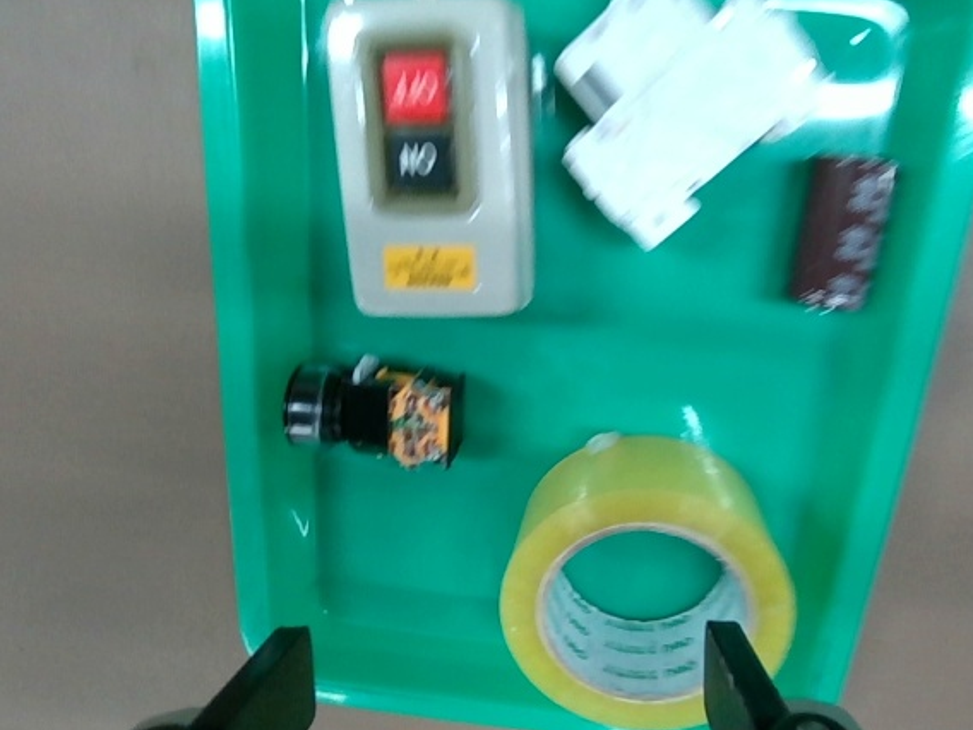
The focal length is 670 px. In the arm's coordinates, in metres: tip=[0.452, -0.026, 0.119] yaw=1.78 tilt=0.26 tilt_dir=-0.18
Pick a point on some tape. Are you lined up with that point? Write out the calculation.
Tape: at (648, 605)
Going straight down, the gripper lands at: (559, 434)
Error right in the picture ≈ 0.041 m
Error up in the picture ≈ -0.085 m
Picture right, in the arm's axes = (cos(yaw), sin(yaw)) = (cos(1.78), sin(1.78)) = (-0.208, 0.978)
Picture up, in the arm's axes = (-sin(yaw), cos(yaw)) = (-0.978, -0.208)
Move = error right * picture right + error up * picture up = 0.041 * (-0.208, 0.978) + (-0.085) * (-0.978, -0.208) = (0.075, 0.058) m
Goal = tip + move = (0.452, -0.026) + (0.075, 0.058) = (0.527, 0.032) m
Distance to move = sqrt(0.075^2 + 0.058^2) = 0.095 m
Lined up (within 0.02 m)? 0.095 >= 0.02, so no
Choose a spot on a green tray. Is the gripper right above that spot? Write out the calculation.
Green tray: at (686, 372)
Going straight down, the gripper lands at: (559, 434)
Error right in the picture ≈ 0.052 m
Error up in the picture ≈ 0.029 m
Picture right, in the arm's axes = (cos(yaw), sin(yaw)) = (cos(1.78), sin(1.78)) = (-0.208, 0.978)
Picture up, in the arm's axes = (-sin(yaw), cos(yaw)) = (-0.978, -0.208)
Move = error right * picture right + error up * picture up = 0.052 * (-0.208, 0.978) + 0.029 * (-0.978, -0.208) = (-0.039, 0.045) m
Goal = tip + move = (0.452, -0.026) + (-0.039, 0.045) = (0.413, 0.019) m
Distance to move = sqrt((-0.039)^2 + 0.045^2) = 0.060 m
Lined up (within 0.02 m)? 0.060 >= 0.02, so no
